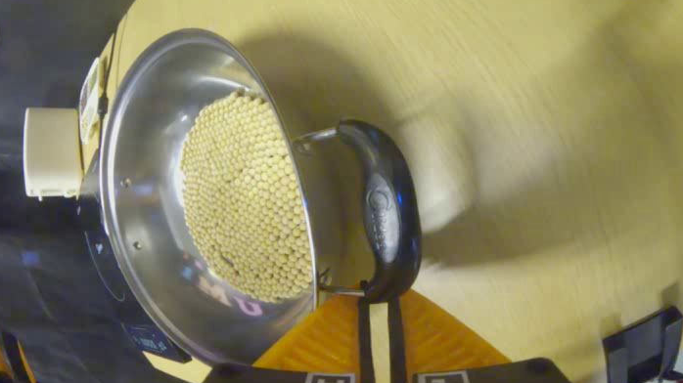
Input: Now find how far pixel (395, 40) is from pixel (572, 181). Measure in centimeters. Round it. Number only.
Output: 14
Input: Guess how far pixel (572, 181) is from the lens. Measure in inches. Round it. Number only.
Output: 5
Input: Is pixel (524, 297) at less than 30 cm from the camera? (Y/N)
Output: Y
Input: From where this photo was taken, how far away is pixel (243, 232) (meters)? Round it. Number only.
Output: 0.26
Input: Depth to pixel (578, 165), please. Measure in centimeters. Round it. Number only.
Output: 13
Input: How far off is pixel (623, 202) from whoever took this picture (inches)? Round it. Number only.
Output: 5
